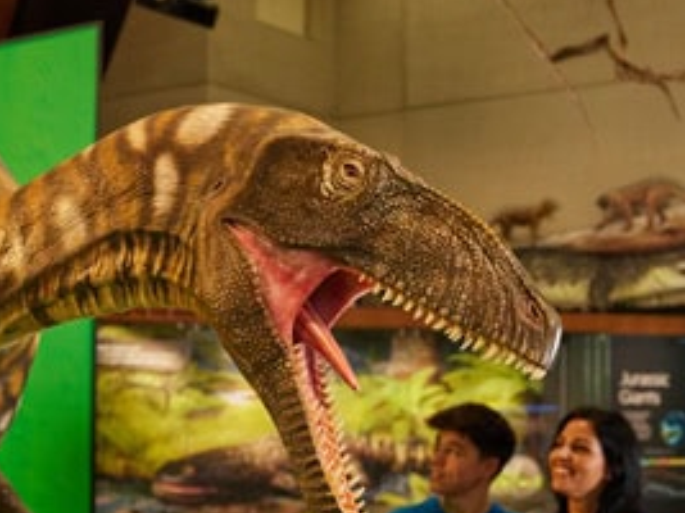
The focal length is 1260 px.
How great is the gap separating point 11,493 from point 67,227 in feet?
2.25

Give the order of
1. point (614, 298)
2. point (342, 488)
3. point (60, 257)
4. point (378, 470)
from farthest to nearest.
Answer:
point (614, 298)
point (378, 470)
point (60, 257)
point (342, 488)

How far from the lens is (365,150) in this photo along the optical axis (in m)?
1.06

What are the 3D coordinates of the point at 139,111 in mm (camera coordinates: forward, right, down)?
(12712, -2033, -1447)

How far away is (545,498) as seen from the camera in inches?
400

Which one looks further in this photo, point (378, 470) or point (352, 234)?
point (378, 470)

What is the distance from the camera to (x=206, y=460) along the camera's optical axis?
9.13 m

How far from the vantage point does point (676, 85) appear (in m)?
11.8

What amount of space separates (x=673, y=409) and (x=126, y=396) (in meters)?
4.75

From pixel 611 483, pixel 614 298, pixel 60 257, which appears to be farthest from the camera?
pixel 614 298

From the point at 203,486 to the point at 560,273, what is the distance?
4.64 metres

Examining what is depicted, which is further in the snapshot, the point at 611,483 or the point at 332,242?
the point at 611,483

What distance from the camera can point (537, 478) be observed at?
33.2 feet

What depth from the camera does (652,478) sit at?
10.7 meters

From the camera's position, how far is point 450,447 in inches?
114

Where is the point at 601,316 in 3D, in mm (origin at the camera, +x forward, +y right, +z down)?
(10507, 2120, 502)

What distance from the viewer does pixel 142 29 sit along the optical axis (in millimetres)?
12713

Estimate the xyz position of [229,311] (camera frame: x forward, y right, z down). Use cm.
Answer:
(106, -10, 5)

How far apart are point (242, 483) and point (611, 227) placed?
183 inches

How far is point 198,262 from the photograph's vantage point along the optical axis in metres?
1.11

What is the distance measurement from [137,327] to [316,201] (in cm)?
807

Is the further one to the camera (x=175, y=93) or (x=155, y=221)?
(x=175, y=93)
